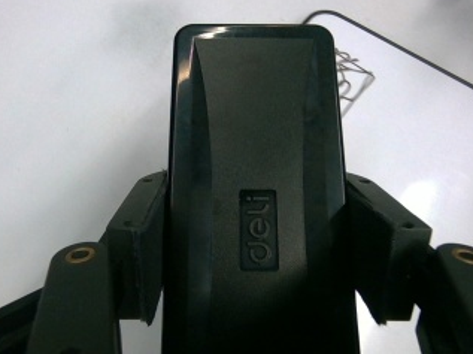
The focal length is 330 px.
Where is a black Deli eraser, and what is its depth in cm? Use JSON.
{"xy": [260, 289], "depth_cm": 7.3}
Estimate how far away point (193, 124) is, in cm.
8.1
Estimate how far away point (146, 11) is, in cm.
24.0
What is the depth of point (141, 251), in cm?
6.5
